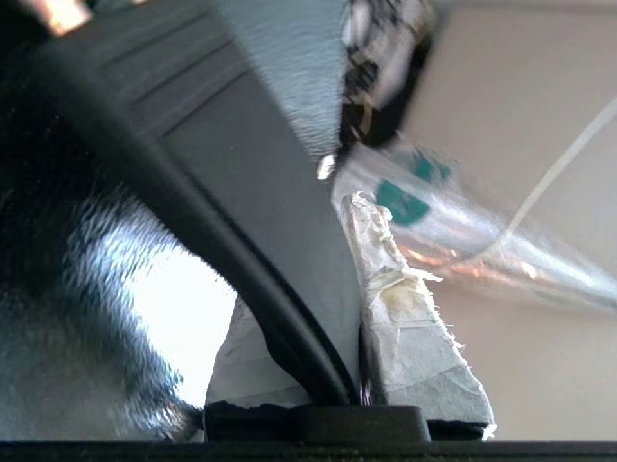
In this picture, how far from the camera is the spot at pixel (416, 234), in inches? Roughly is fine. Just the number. 26
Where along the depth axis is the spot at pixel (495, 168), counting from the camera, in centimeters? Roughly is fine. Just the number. 80
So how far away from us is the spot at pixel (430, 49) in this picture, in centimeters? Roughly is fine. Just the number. 89
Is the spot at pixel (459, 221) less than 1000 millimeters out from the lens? Yes.
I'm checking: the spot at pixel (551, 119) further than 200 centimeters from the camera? No.
